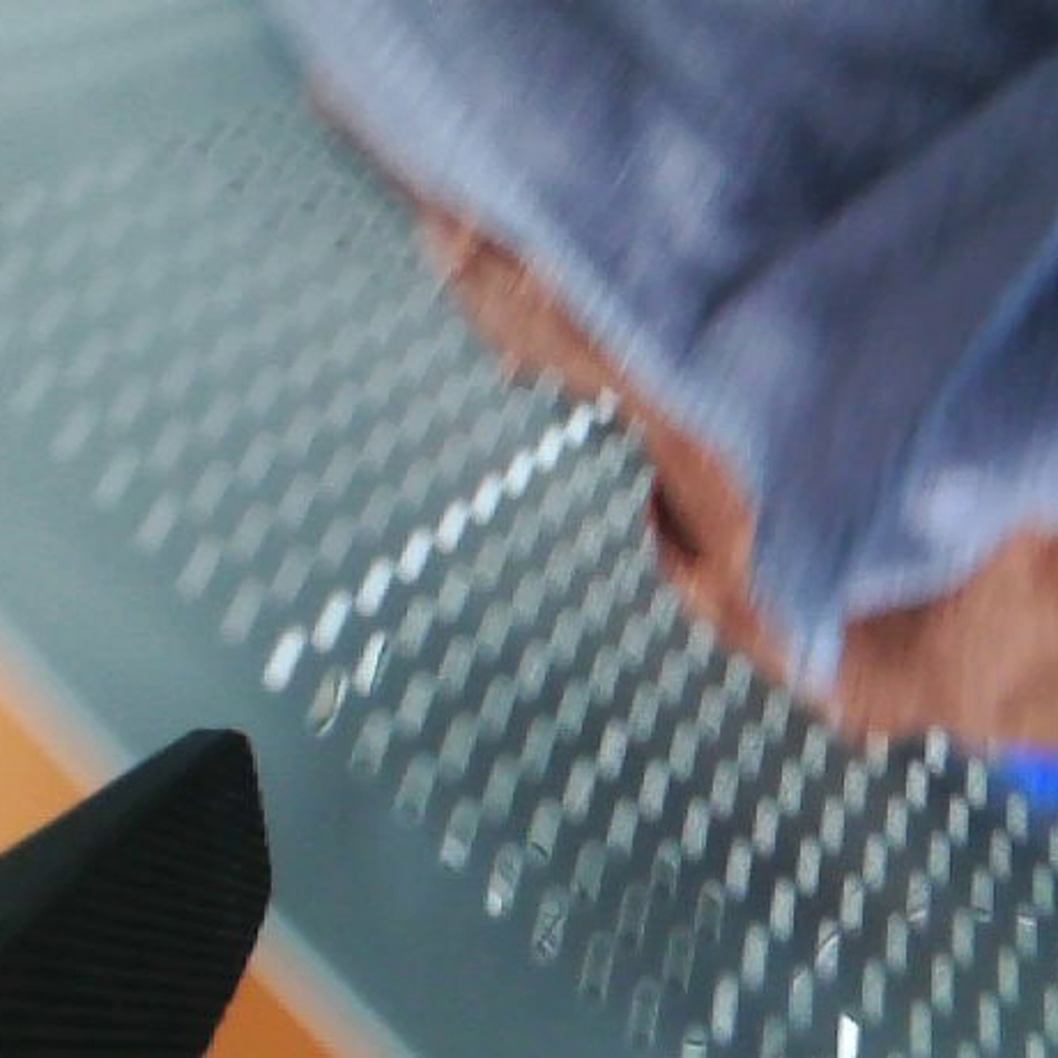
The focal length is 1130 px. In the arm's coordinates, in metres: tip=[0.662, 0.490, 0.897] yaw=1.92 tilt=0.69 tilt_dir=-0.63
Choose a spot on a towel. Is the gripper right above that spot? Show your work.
Towel: at (886, 277)
Going straight down, the gripper lands at: (862, 592)
Gap right in the image ~ -0.017 m (as if seen from straight overhead; perspective puts the point's pixel right of the landing spot)
Gap up in the image ~ 0.022 m
Image right, in the arm's axes = (cos(yaw), sin(yaw)) = (cos(1.92), sin(1.92)) = (-0.342, 0.940)
Image up, in the arm's axes = (-sin(yaw), cos(yaw)) = (-0.940, -0.342)
Move = gap right * image right + gap up * image up = -0.017 * (-0.342, 0.940) + 0.022 * (-0.940, -0.342) = (-0.015, -0.024) m
Goal = tip + move = (0.662, 0.490) + (-0.015, -0.024) = (0.647, 0.466) m
Length of the move = sqrt((-0.015)**2 + (-0.024)**2) = 0.028 m
Lined up (within 0.02 m)? 0.028 >= 0.02, so no
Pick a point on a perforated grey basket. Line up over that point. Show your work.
Perforated grey basket: at (541, 760)
Going straight down, the gripper lands at: (862, 592)
Gap right in the image ~ -0.059 m
Gap up in the image ~ -0.082 m
Image right, in the arm's axes = (cos(yaw), sin(yaw)) = (cos(1.92), sin(1.92)) = (-0.342, 0.940)
Image up, in the arm's axes = (-sin(yaw), cos(yaw)) = (-0.940, -0.342)
Move = gap right * image right + gap up * image up = -0.059 * (-0.342, 0.940) + (-0.082) * (-0.940, -0.342) = (0.097, -0.027) m
Goal = tip + move = (0.662, 0.490) + (0.097, -0.027) = (0.759, 0.463) m
Length of the move = sqrt(0.097**2 + (-0.027)**2) = 0.101 m
Lined up to begin with (within 0.02 m)? 0.101 >= 0.02, so no
